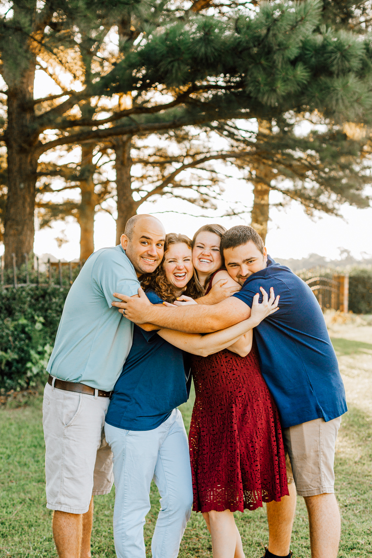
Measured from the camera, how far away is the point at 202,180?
13147 mm

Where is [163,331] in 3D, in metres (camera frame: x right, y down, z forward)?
(-0.12, 0.26, 2.48)

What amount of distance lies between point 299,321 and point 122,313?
36.2 inches

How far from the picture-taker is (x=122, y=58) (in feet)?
22.8

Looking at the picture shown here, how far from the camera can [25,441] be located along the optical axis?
16.9 ft

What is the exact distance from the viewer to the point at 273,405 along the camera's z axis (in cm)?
256

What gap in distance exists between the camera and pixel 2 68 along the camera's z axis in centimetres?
643

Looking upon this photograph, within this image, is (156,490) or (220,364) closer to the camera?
(220,364)

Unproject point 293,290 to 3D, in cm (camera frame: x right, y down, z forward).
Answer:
(56, 6, 255)

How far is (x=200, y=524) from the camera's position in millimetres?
3580

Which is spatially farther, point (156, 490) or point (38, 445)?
point (38, 445)

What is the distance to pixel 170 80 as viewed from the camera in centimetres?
631

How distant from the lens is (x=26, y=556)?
119 inches

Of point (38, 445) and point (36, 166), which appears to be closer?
point (38, 445)

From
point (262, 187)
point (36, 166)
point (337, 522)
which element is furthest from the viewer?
point (262, 187)

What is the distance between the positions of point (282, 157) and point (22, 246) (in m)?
4.82

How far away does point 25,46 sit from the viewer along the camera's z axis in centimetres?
646

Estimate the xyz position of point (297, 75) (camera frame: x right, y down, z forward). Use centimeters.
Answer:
(126, -230, 560)

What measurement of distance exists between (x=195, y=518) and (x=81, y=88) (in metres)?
6.32

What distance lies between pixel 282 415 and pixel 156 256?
1.08 metres

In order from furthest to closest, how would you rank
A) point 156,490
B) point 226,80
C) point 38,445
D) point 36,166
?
point 36,166 > point 226,80 > point 38,445 > point 156,490

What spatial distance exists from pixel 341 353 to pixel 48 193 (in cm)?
961

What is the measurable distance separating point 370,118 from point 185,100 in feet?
8.55
